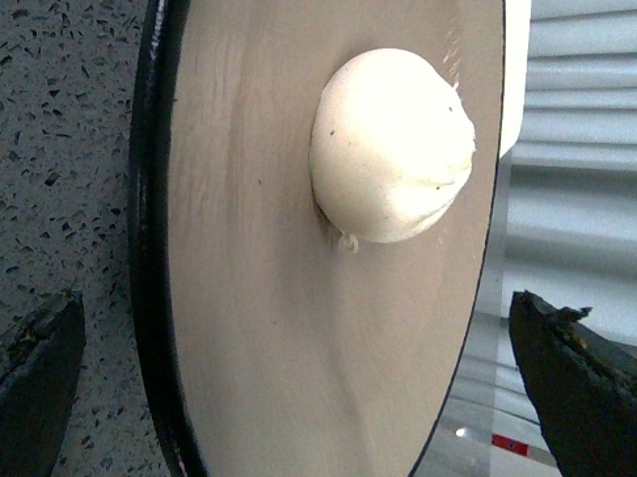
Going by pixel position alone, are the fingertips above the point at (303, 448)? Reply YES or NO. YES
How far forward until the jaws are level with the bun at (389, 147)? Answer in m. 0.045m
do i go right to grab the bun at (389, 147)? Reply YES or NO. YES
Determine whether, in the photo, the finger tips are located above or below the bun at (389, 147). below
